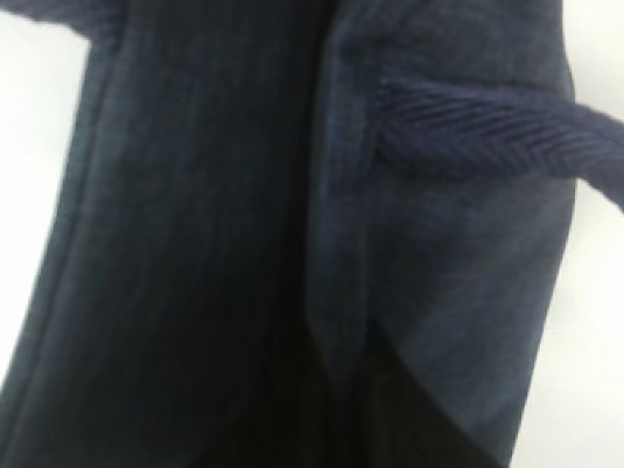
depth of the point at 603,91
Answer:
~22.8 centimeters
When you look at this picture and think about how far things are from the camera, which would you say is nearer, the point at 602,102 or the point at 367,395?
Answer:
the point at 367,395
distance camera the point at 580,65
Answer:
~22.7 centimeters
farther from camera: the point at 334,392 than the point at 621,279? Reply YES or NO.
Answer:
NO
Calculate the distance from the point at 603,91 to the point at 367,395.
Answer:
~19.5 centimeters
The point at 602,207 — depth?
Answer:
~23.6 centimeters
